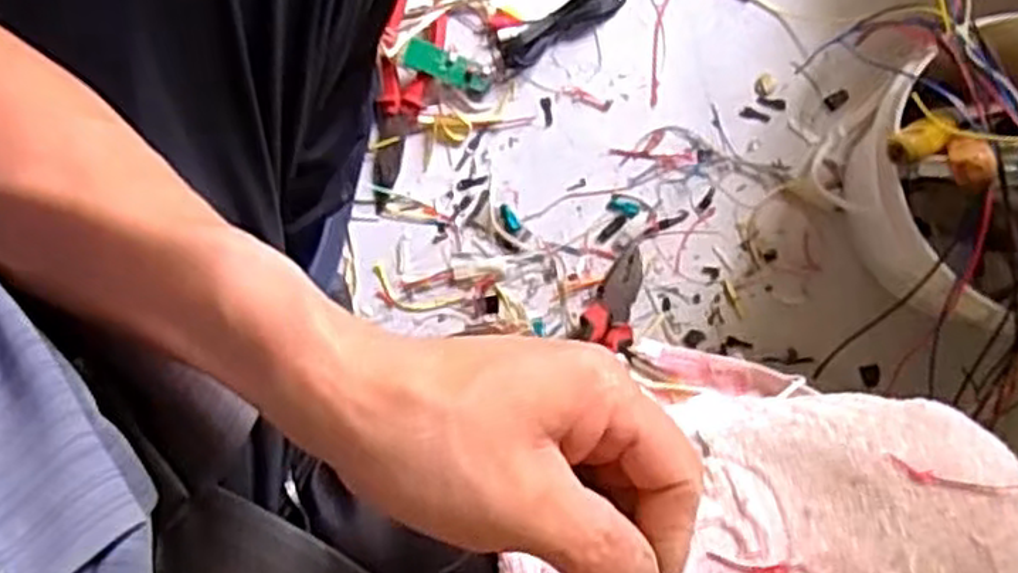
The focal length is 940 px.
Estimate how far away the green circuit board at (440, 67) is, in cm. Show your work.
Edge pixels: (403, 48), (489, 88)
Real size: about 8.3 cm
Apparent size = sqrt((489 - 403)^2 + (88 - 48)^2) = 95 px
Depth = focal length * real size / apparent size = 940 * 8.3 / 95 = 82.1 cm
